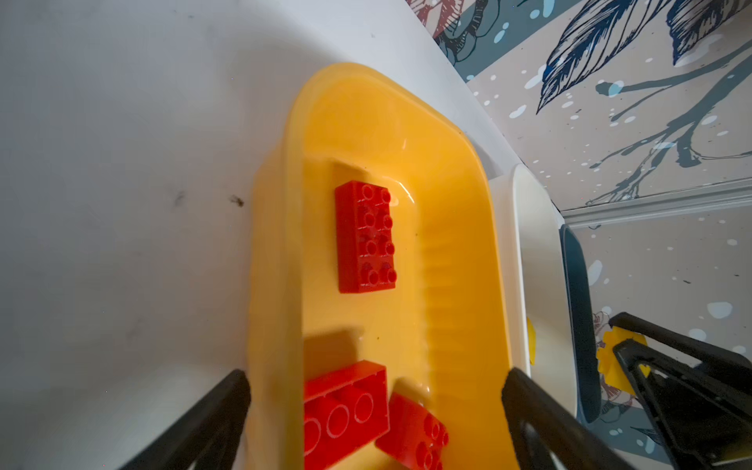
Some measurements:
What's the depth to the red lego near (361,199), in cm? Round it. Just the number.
16

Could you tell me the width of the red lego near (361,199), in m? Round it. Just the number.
0.04

